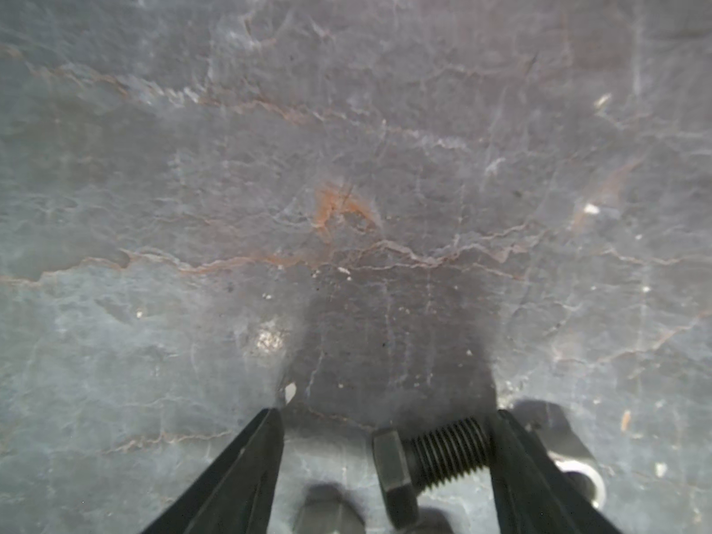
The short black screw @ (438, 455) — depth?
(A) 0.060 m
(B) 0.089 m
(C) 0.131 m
(B)
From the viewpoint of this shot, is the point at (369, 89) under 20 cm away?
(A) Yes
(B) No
(A)
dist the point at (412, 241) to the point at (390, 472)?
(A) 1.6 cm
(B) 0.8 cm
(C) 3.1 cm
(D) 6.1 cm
(D)
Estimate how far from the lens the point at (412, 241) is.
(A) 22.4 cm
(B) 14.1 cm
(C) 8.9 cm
(C)
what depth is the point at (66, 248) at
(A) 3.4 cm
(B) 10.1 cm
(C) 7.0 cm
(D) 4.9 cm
(B)
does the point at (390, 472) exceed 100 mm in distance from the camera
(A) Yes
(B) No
(B)
